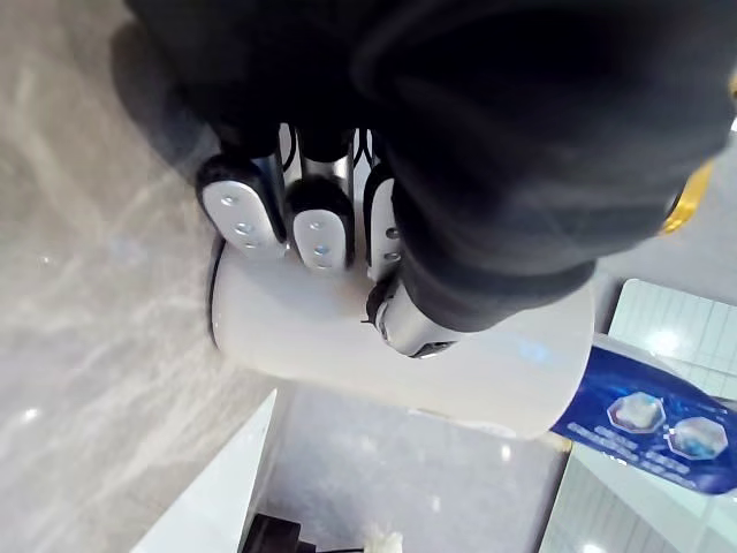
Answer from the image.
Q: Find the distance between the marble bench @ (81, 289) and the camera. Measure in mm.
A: The marble bench @ (81, 289) sits about 71 millimetres away.
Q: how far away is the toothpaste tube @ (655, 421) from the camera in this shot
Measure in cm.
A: Maybe 14.6 centimetres.
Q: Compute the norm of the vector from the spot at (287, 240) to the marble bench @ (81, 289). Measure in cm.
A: Close to 5.6 centimetres.
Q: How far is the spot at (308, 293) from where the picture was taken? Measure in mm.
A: Close to 139 millimetres.
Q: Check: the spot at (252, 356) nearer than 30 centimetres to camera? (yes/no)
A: yes
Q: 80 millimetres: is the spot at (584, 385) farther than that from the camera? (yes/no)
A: yes
